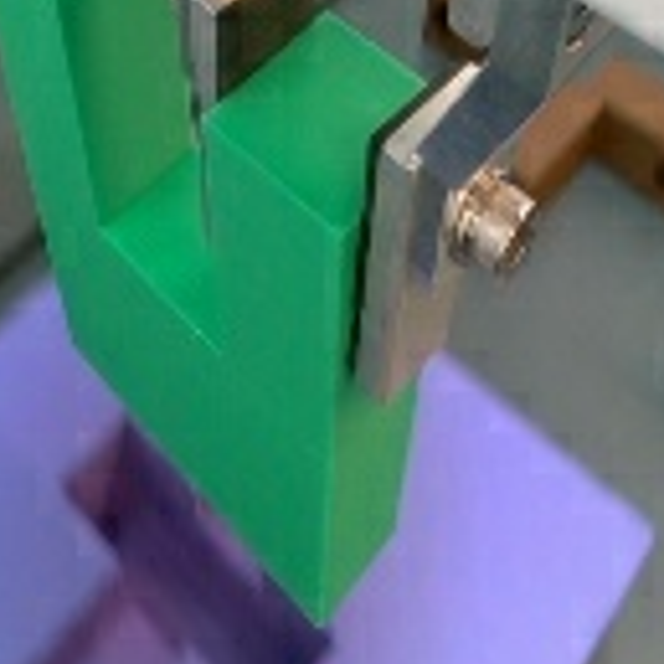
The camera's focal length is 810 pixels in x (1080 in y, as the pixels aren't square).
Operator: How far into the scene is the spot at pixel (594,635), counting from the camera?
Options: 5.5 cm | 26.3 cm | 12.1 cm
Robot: 26.3 cm
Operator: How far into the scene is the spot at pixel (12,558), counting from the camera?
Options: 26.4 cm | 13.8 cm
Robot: 26.4 cm
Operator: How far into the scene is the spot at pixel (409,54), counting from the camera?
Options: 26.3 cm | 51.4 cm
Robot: 51.4 cm
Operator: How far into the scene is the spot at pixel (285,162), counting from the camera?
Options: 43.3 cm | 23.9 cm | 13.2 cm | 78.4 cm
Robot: 13.2 cm
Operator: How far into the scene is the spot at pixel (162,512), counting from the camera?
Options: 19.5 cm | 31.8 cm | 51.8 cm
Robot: 31.8 cm
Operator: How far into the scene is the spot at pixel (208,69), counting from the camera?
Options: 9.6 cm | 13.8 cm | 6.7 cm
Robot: 13.8 cm
